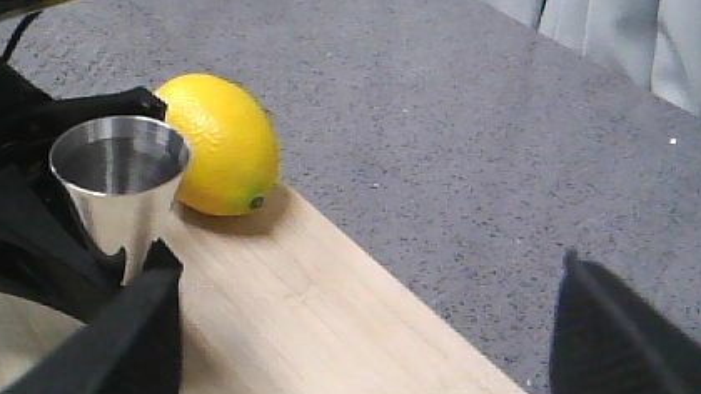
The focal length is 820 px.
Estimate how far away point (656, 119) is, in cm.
62.1
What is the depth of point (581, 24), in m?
0.69
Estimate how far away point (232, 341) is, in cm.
36.7
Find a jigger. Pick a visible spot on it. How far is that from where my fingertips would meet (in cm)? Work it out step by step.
Where the fingertips would meet: at (384, 323), depth ≈ 11.7 cm
Jigger: at (119, 167), depth ≈ 29.8 cm
Forward = object depth - fingertip depth = 29.8 - 11.7 = 18.1 cm
Right of the fingertips ≈ -9.5 cm
Down from the fingertips ≈ -0.7 cm
Straight-line distance = √(forward² + right² + down²) = √(18.1² + (-9.5)² + (-0.7)²) = 20.5 cm
